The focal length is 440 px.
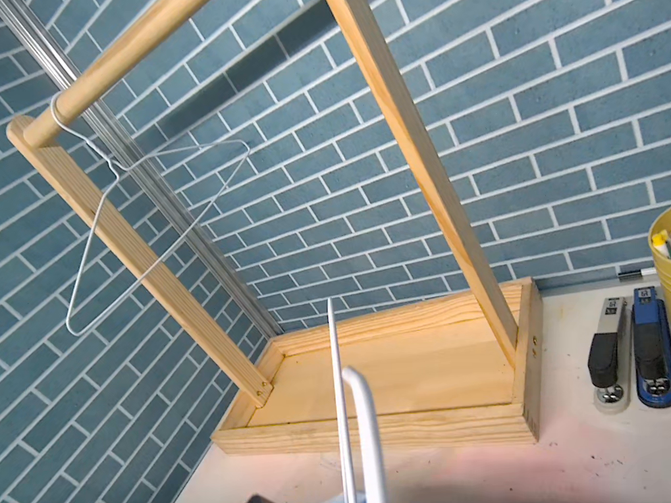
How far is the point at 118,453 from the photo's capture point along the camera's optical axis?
0.828 metres

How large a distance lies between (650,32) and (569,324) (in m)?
0.347

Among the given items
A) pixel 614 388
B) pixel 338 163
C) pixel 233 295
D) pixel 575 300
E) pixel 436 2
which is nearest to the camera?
pixel 614 388

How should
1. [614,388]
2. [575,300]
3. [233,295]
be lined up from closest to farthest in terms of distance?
1. [614,388]
2. [575,300]
3. [233,295]

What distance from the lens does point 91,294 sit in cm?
85.2

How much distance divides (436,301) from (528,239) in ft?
0.569

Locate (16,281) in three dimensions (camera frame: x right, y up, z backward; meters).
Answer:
(-0.517, -0.049, -0.772)

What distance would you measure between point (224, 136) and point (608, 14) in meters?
0.606

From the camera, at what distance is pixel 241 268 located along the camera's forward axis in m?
1.031

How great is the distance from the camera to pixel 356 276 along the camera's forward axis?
889 mm

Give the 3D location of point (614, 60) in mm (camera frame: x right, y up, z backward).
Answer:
(325, 206, -502)

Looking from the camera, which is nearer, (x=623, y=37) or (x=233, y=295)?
(x=623, y=37)

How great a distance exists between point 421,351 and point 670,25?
0.513 meters

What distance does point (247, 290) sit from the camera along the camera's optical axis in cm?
107.0

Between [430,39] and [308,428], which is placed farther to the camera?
[308,428]

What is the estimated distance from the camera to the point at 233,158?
2.798 ft

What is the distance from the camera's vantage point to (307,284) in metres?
0.965

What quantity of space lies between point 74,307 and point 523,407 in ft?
2.490

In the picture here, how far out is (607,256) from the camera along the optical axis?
0.637 meters

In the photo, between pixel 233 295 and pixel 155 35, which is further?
pixel 233 295

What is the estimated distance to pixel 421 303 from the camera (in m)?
0.751

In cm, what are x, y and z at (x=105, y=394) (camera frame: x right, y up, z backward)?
(-41.5, -24.5, -83.5)

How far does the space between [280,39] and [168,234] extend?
19.19 inches
